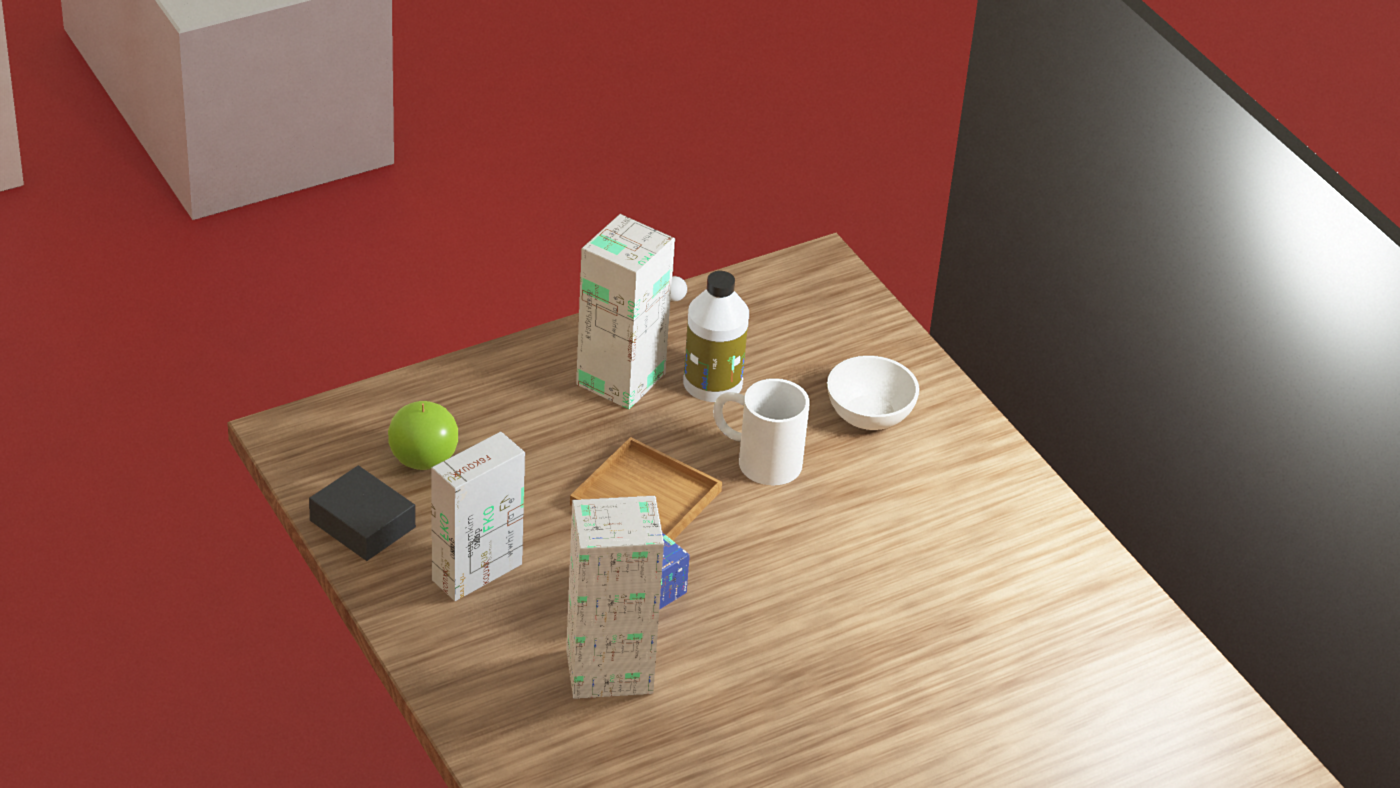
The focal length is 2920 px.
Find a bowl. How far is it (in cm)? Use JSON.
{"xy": [872, 391], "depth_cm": 321.3}
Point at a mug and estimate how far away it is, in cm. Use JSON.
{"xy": [769, 430], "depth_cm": 305.1}
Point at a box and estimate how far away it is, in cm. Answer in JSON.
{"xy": [624, 310], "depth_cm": 309.3}
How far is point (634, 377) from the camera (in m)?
3.155
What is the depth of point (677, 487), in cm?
308.7
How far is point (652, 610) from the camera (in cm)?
279.0
